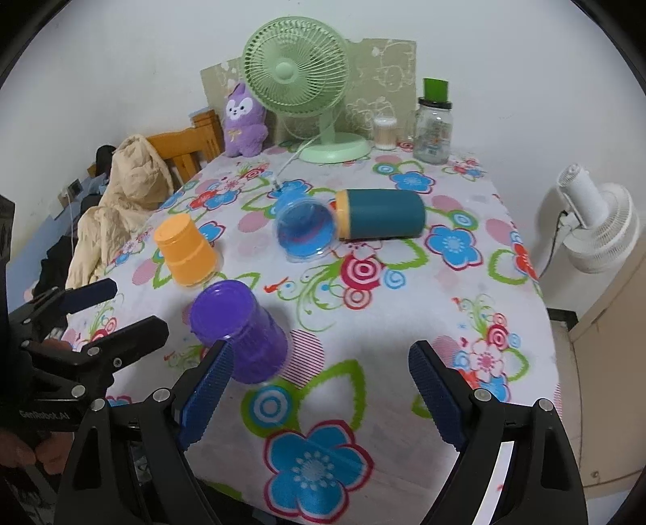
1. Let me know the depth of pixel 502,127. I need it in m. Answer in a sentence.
In this image, the depth of pixel 502,127 is roughly 0.419 m.
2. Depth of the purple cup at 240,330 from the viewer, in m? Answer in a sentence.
Looking through the camera, the purple cup at 240,330 is about 0.154 m away.
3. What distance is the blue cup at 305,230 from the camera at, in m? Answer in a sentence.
Looking through the camera, the blue cup at 305,230 is about 0.317 m away.
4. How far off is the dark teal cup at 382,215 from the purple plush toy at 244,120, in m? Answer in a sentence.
A straight line from the purple plush toy at 244,120 to the dark teal cup at 382,215 would be 0.478 m long.
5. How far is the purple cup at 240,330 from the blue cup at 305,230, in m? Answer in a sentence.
The actual distance between the purple cup at 240,330 and the blue cup at 305,230 is close to 0.192 m.
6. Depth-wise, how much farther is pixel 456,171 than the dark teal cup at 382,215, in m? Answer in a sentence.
Relative to the dark teal cup at 382,215, pixel 456,171 is further back by 0.149 m.
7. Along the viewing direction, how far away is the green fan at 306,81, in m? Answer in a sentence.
The distance from the camera to the green fan at 306,81 is 0.329 m.
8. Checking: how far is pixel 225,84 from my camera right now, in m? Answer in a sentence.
Pixel 225,84 appears at a camera distance of 0.514 m.
